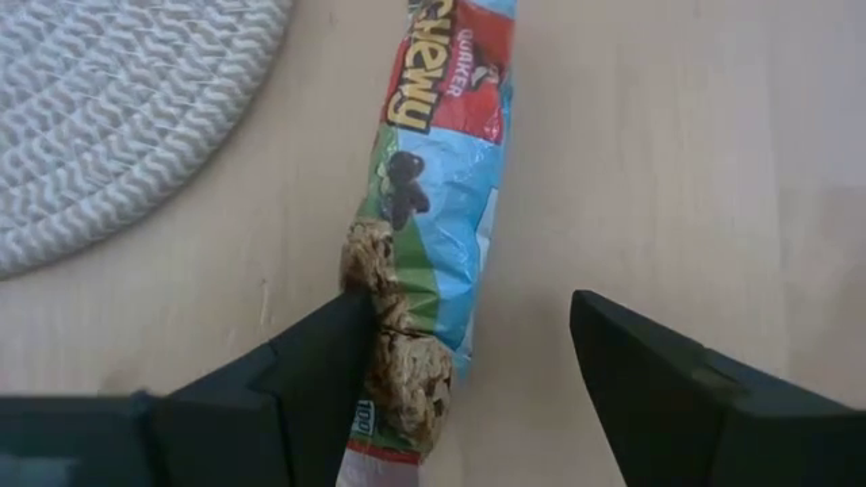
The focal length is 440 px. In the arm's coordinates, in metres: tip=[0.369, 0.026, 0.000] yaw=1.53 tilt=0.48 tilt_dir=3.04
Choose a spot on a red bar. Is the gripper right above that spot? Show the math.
Red bar: pixel (433, 230)
Spot straight below the gripper: (475, 317)
Gap right in the image ≈ -0.012 m
Gap up in the image ≈ 0.020 m
Image right, in the arm's axes = (cos(yaw), sin(yaw)) = (cos(1.53), sin(1.53)) = (0.041, 0.999)
Image up, in the arm's axes = (-sin(yaw), cos(yaw)) = (-0.999, 0.041)
Move = gap right * image right + gap up * image up = -0.012 * (0.041, 0.999) + 0.020 * (-0.999, 0.041) = (-0.020, -0.011) m
New position = tip + move = (0.369, 0.026) + (-0.020, -0.011) = (0.349, 0.015) m
Length of the move = sqrt((-0.020)^2 + (-0.011)^2) = 0.023 m
Lined up (within 0.02 m)? 0.023 >= 0.02, so no
